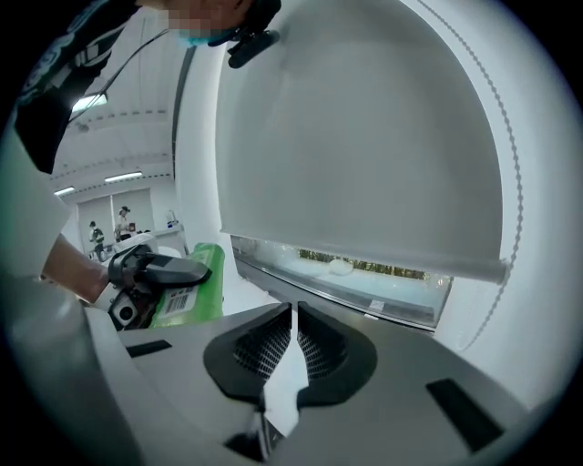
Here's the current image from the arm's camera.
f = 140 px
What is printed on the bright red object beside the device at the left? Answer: The object is green, not red.
Not the pixel distance, the real one: how far is the spot at (239,138) from the pale roller blind at pixel (364,137)? Answer: Approx. 40.0 centimetres
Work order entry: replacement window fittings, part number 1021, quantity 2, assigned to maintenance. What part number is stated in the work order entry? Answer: 1021
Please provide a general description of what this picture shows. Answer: A wide-angle view from a gripper shows its black jaws holding a small white item above a grey surface, with a window covered by a roller blind ahead and a masked person holding a second device near a green object on the left.
